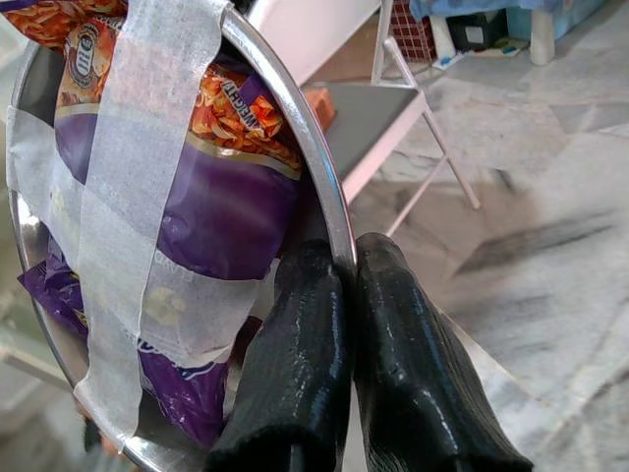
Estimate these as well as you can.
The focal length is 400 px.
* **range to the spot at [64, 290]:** 0.150 m
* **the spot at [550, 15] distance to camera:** 1.241 m
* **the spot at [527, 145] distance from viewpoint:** 1.127 m
